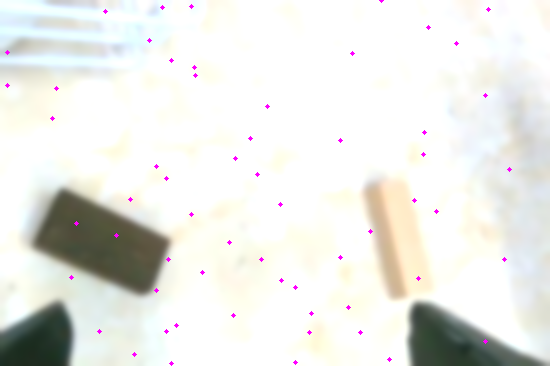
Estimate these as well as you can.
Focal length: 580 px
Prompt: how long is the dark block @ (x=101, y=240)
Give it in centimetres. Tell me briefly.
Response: around 6.0 cm

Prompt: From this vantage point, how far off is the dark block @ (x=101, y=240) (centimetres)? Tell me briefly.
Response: Depth: 27.9 cm.

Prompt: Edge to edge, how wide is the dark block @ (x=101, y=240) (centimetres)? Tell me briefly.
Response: The dark block @ (x=101, y=240): about 3.1 cm.

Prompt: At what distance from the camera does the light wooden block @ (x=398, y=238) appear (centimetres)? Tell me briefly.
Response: I'd say 36.5 cm.

